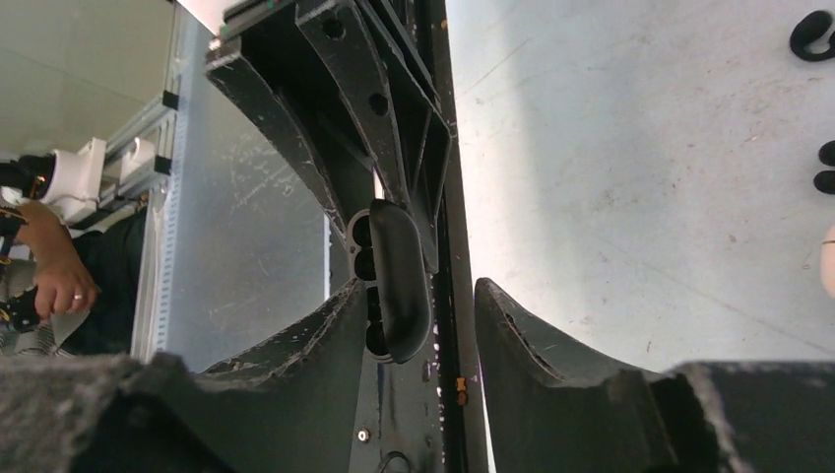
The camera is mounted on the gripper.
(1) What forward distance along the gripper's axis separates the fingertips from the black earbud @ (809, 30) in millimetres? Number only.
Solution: 144
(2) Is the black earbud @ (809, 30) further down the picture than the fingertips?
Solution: no
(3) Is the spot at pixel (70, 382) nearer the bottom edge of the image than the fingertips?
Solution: yes
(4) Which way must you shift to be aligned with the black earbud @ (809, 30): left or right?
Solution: right
